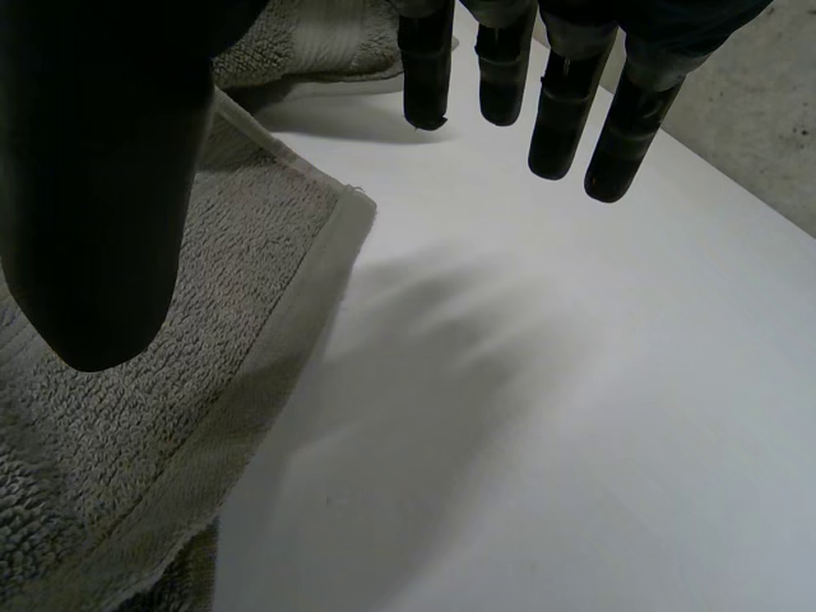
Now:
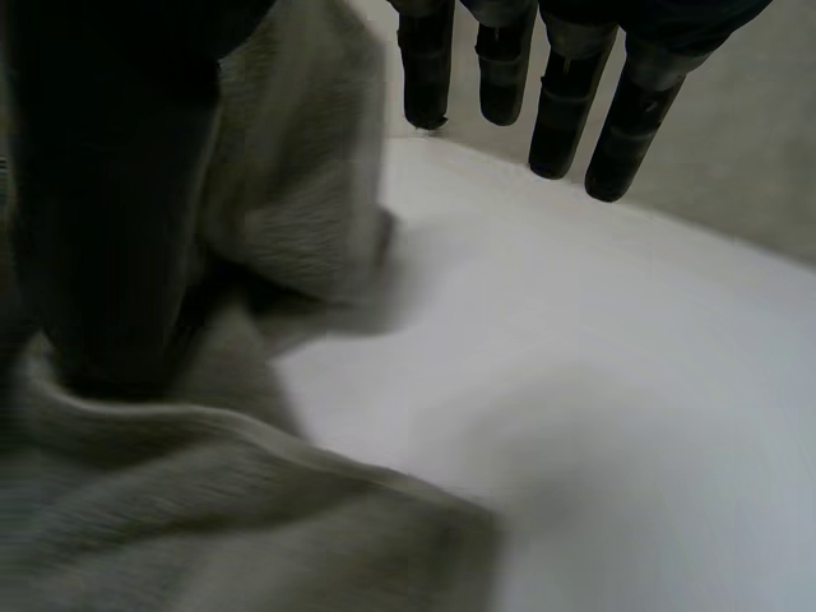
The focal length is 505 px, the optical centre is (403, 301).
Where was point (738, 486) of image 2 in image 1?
[551, 238]
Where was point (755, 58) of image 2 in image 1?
out of view
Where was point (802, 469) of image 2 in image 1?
[597, 238]
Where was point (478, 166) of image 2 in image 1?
out of view
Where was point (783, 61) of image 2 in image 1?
out of view
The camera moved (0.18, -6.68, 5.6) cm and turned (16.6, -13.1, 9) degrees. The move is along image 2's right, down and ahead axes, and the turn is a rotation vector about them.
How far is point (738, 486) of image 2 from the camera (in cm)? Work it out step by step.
Match in image 1: (551, 238)
Lens distortion: small
Corrected for the turn = (551, 238) rotated by (-16.6, 13.1, -9) degrees = (687, 352)
Shift in y = 352 - 486 = -134 px
Pixels from centre = 352 - 301 = 51 px
Depth = (focal length × move down - pixels from centre × move ahead) / shift = (505 × (-6.68) - 51 × 5.6) / (-134) = (-3373.4 - 285.6) / (-134) = -3659 / (-134) = 27.3 cm
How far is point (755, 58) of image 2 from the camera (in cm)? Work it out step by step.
Match in image 1: out of view, so can't triangulate
Depth ≈ 54.3 cm
